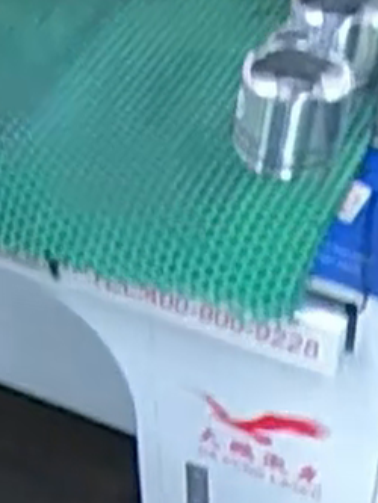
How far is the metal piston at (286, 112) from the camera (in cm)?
99.7
